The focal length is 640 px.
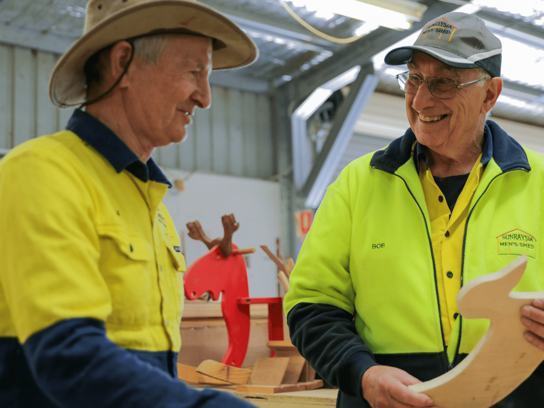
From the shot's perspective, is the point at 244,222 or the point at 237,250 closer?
the point at 237,250

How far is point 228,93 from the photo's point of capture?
744 cm

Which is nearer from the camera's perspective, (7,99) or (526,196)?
(526,196)

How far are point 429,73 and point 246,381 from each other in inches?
76.7

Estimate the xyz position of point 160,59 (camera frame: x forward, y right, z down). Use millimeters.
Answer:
(1247, -214, -279)

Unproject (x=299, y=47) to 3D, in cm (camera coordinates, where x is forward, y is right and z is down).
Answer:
(674, 29, -164)

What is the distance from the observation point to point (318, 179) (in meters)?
7.03

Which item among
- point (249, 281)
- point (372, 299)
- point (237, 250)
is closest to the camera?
point (372, 299)

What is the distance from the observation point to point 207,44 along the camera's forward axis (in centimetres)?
134

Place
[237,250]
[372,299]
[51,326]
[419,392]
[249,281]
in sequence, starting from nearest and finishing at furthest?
[51,326], [419,392], [372,299], [237,250], [249,281]

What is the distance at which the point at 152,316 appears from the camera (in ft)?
3.80

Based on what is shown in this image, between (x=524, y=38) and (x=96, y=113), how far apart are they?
560cm

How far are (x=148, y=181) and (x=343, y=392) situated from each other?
72 centimetres

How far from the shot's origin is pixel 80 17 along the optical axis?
19.9 feet

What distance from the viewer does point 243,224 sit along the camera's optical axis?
7143 millimetres

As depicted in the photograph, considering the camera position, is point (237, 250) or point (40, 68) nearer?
point (237, 250)

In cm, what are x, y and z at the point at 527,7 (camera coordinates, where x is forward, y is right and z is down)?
(561, 227, -175)

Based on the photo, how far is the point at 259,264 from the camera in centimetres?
709

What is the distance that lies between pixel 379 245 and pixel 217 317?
82.8 inches

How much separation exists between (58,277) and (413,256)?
90cm

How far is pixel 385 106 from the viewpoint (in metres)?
7.23

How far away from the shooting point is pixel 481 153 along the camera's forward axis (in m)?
1.74

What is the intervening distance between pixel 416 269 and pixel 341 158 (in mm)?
5648
